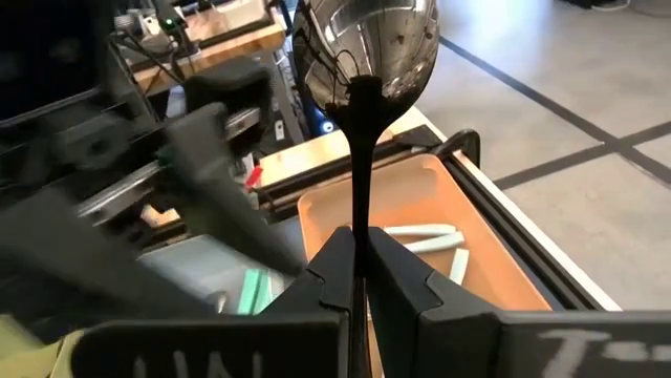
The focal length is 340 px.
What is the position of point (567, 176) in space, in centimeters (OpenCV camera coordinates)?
(106.2, -5.8, 153.4)

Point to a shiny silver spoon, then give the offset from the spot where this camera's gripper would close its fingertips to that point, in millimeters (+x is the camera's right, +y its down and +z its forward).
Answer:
(366, 53), offset (-3, -52, -26)

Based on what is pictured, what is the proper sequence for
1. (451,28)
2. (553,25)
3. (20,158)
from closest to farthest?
(20,158)
(553,25)
(451,28)

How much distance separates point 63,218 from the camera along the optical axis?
0.341 feet

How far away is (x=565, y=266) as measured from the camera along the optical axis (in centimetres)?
34.4

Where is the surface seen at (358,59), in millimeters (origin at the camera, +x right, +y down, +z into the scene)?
(6, -32, 84)

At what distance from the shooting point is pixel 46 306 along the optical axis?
0.112m

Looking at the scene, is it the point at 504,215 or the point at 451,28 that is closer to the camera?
the point at 504,215

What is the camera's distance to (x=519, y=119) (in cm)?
193.9

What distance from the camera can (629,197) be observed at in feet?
4.507

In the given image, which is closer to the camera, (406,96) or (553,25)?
(406,96)

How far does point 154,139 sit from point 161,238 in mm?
438

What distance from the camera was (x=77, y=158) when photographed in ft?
0.408

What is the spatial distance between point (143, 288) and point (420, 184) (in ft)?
1.326

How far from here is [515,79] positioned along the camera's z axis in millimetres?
2268

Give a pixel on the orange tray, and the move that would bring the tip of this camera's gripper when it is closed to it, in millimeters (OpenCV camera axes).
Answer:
[420,214], offset (106, 15, 349)

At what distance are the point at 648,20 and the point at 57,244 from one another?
342.3 centimetres

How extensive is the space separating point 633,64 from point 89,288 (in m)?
2.818

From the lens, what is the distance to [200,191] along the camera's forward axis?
13.1cm
